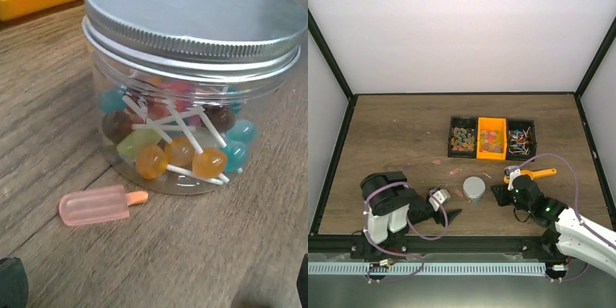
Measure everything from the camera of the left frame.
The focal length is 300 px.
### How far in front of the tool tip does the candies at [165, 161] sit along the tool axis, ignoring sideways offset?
4.1 cm

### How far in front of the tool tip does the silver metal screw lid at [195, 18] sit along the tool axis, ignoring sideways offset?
3.6 cm

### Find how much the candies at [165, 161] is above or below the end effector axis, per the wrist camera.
2.2 cm up

